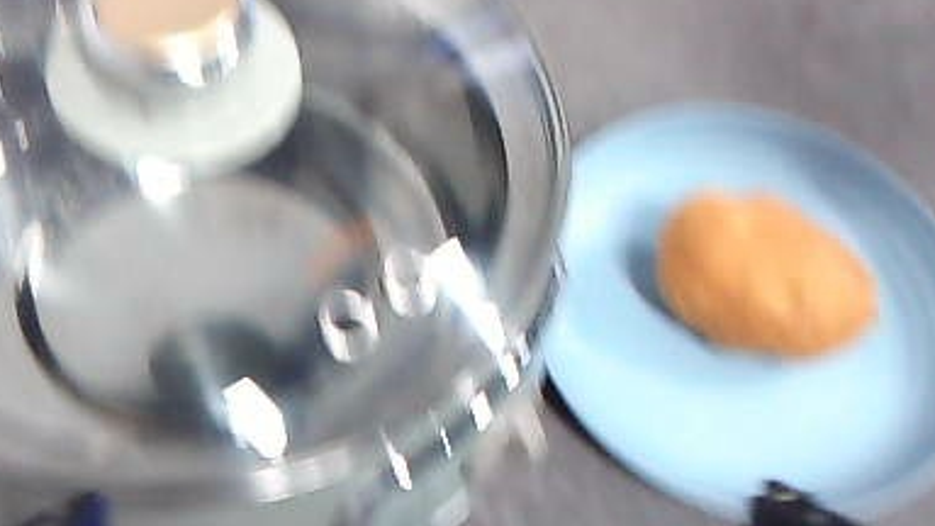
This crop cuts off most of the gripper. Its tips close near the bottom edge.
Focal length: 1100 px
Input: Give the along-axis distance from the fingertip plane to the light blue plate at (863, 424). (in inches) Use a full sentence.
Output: Measured along the approach axis, the fingertips are short of the light blue plate at (863, 424) by 12.0 inches.
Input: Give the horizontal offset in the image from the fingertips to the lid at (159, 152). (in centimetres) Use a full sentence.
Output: The side-to-side move that centers the gripper on the lid at (159, 152) is 7.5 centimetres to the left.
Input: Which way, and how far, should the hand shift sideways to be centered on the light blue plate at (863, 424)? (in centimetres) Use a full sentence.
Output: The lateral move that lines the hand up with the light blue plate at (863, 424) is 18.3 centimetres to the right.
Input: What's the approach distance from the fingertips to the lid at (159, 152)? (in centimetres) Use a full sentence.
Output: Ignoring sideways offset, the lid at (159, 152) is ahead of the fingertips along the gripper's axis by 18.7 centimetres.
